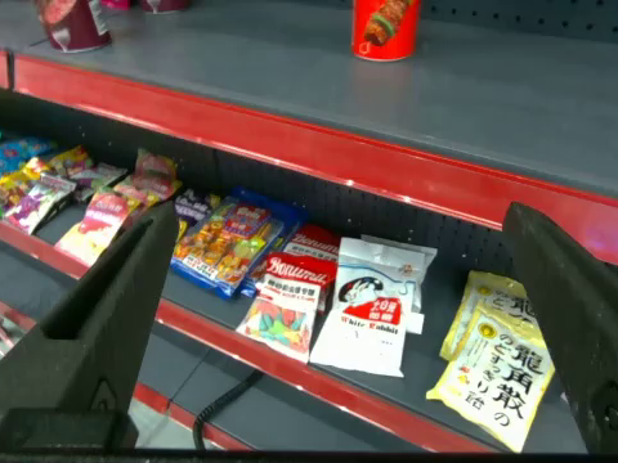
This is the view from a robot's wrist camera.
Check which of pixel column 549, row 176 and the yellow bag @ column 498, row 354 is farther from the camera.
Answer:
yellow bag @ column 498, row 354
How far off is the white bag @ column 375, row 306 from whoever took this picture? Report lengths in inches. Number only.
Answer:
25.1
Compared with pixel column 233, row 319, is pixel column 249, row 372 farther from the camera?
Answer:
Yes
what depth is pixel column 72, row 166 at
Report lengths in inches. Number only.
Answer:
39.7
